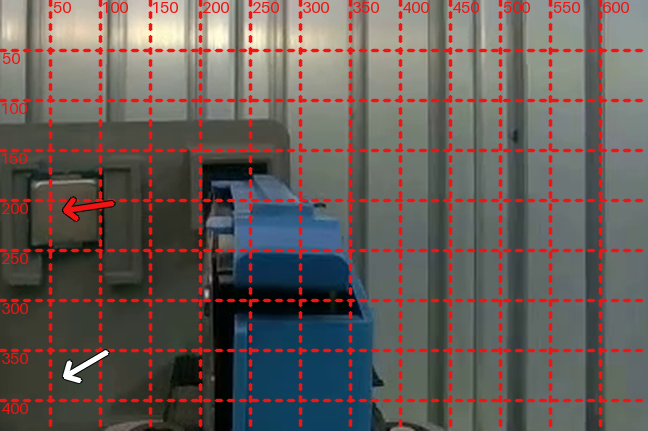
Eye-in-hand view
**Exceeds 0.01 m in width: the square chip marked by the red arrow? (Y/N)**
Y

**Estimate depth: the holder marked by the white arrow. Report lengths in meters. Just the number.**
0.338

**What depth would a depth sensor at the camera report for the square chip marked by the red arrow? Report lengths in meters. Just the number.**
0.331

